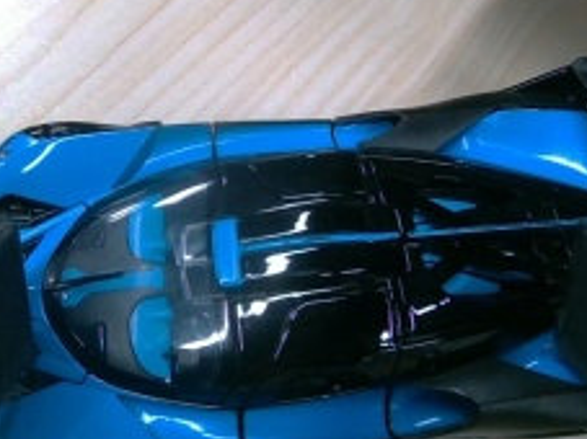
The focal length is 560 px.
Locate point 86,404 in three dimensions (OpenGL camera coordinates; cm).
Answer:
(-3.2, -2.9, -8.5)

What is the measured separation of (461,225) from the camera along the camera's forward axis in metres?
0.097

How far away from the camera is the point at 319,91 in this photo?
0.147 metres

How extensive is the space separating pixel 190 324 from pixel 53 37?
99 mm

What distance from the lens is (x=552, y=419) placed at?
93 millimetres

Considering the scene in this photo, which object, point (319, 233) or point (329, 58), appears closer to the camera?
point (319, 233)

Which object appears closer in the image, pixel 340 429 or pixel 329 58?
pixel 340 429

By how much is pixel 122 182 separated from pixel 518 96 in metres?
0.078

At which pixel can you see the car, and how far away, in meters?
(298, 298), 0.086 meters

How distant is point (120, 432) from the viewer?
83mm

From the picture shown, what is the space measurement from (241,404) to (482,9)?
0.444ft

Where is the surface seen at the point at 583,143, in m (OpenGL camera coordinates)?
(0.055, 0.015, -0.112)

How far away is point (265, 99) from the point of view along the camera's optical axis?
0.144 m

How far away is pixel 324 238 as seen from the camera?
0.089 meters

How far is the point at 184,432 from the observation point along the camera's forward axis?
85 millimetres

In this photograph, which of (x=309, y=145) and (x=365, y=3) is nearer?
(x=309, y=145)

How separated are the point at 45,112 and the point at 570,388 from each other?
125 millimetres

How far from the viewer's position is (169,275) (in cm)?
9.2
